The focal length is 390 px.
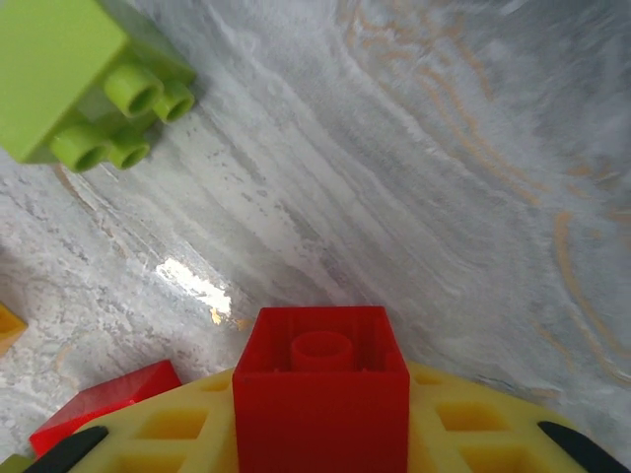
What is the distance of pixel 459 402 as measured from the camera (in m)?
0.070

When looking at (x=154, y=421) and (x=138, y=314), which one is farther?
(x=138, y=314)

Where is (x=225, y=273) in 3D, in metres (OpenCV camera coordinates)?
(-0.025, 0.010, 0.103)

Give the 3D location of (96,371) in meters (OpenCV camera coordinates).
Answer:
(-0.065, 0.040, 0.112)

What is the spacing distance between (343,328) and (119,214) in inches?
2.59

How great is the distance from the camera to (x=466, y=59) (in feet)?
0.292

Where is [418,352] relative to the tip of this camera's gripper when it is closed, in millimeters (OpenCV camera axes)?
(26, -4, 11)

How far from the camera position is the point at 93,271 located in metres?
0.105

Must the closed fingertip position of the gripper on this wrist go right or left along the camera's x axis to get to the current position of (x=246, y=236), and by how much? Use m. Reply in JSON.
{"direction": "left", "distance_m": 0.019}

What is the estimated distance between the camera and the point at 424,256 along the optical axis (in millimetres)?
99

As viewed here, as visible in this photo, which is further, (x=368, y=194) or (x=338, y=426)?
(x=368, y=194)

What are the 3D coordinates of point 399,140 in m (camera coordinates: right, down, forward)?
(0.020, -0.024, 0.094)

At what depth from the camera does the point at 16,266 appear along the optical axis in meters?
0.107

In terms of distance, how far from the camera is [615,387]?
0.102 metres

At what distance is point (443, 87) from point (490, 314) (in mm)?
59

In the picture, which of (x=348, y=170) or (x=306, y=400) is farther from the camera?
(x=348, y=170)

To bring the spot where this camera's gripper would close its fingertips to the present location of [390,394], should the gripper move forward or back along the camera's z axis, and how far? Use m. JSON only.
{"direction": "back", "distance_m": 0.027}

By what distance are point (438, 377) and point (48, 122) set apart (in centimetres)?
8.8

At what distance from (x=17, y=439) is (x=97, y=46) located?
4.82 inches

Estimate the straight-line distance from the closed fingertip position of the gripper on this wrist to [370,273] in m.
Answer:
0.030

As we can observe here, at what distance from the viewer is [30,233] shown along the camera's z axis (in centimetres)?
10.4

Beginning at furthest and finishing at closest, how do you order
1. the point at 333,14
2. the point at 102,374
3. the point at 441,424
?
the point at 102,374, the point at 333,14, the point at 441,424

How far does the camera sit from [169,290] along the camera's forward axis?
0.105 meters

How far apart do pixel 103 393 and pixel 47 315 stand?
28 millimetres

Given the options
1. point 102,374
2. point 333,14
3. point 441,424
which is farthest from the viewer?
point 102,374

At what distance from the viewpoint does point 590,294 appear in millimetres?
98

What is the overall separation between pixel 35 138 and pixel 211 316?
59 millimetres
